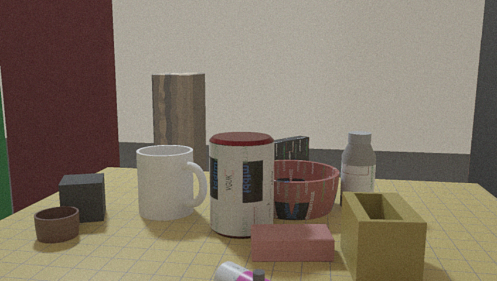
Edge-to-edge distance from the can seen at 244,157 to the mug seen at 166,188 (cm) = 0.8
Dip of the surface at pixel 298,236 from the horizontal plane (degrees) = 2
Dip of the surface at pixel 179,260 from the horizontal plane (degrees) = 0
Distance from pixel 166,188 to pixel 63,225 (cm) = 12.3
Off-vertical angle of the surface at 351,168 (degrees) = 0
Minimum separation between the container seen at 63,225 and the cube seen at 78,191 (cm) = 1.3
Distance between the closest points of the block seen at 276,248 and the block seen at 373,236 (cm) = 1.2
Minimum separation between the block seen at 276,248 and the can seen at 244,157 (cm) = 1.3
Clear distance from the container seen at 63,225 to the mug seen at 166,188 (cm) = 7.8
